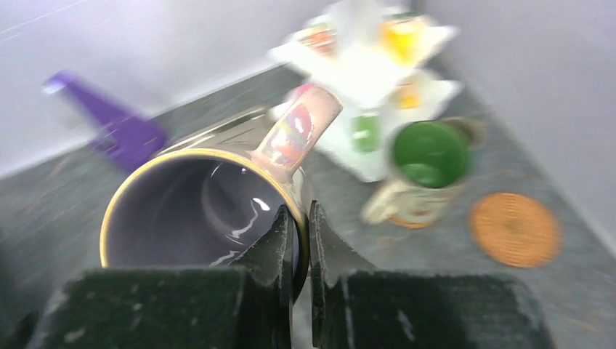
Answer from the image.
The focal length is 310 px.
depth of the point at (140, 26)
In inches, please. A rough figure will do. Close to 22 inches.
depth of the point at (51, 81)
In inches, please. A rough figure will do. Close to 19 inches.
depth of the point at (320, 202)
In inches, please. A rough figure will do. Close to 20 inches.
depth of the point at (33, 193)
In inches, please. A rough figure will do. Close to 25 inches.
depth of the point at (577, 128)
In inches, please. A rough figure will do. Close to 17 inches.
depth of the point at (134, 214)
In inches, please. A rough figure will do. Close to 5 inches.
